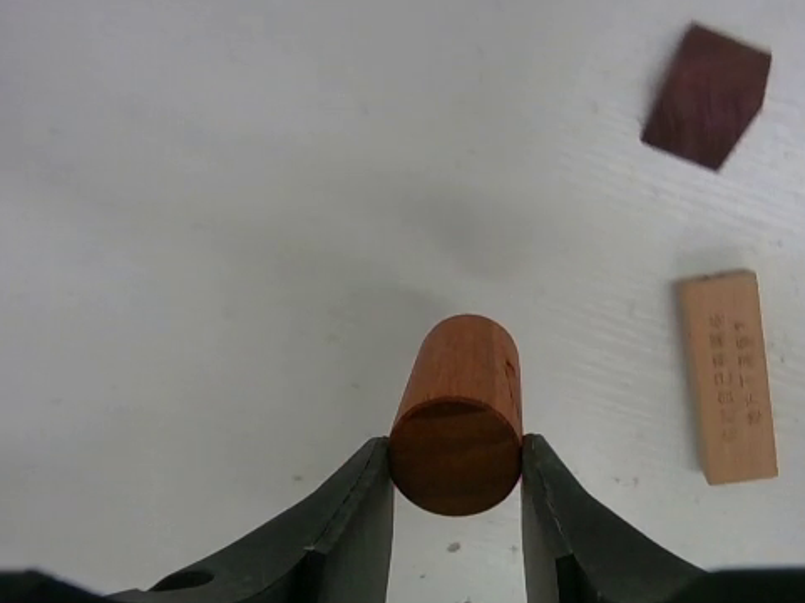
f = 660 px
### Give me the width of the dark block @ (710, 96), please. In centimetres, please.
3.0cm

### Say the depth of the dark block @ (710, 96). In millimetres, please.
204mm

